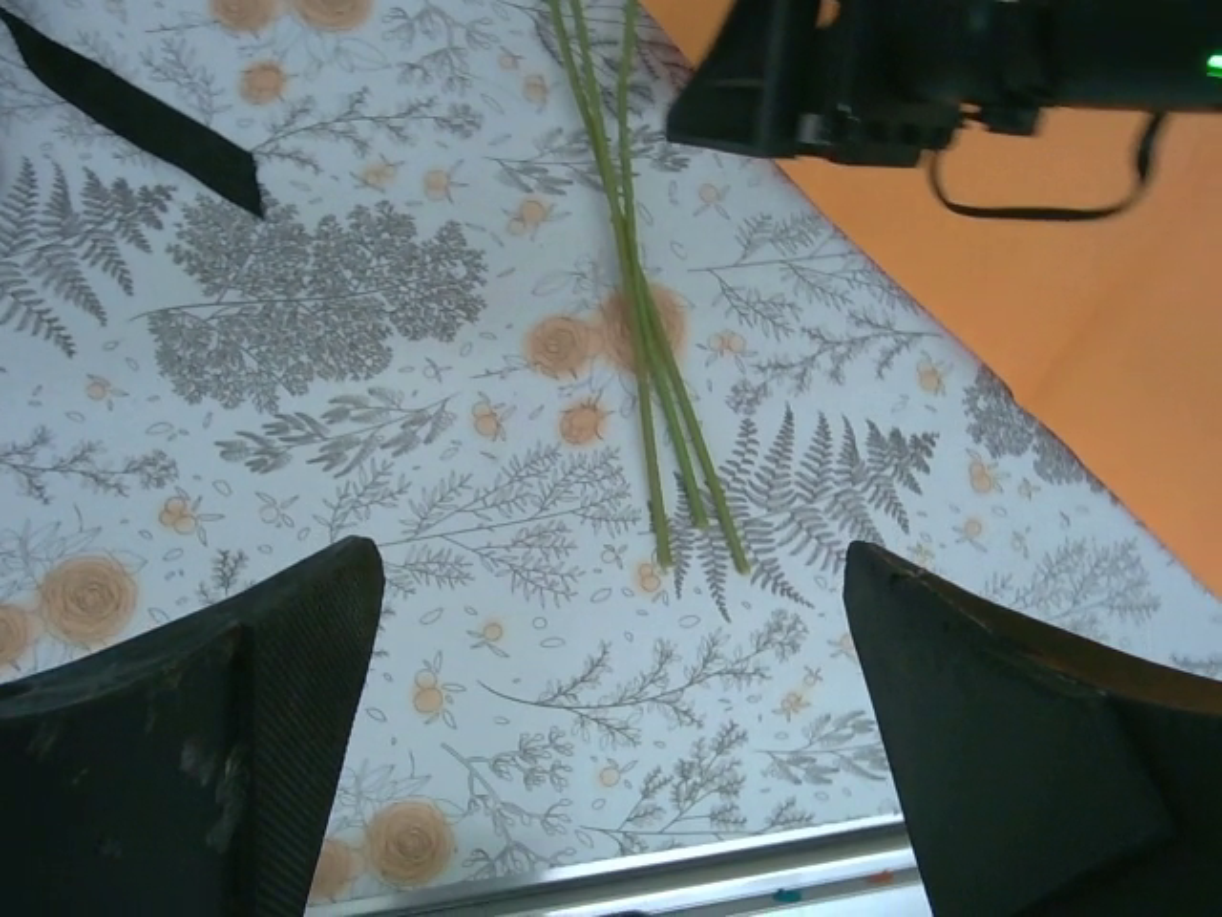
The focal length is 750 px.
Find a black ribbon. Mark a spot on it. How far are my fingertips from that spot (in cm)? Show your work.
Where the fingertips would meet: pixel (609, 554), depth ≈ 14.9 cm
Black ribbon: pixel (134, 111), depth ≈ 34.2 cm
Ahead = object depth - fingertip depth = 34.2 - 14.9 = 19.3 cm
Right of the fingertips ≈ -21.8 cm
Down from the fingertips ≈ -18.0 cm
Distance = √(ahead² + right² + down²) = √(19.3² + (-21.8)² + (-18.0)²) = 34.2 cm
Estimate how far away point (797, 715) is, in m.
0.37
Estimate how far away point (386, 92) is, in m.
0.36
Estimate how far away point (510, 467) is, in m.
0.36
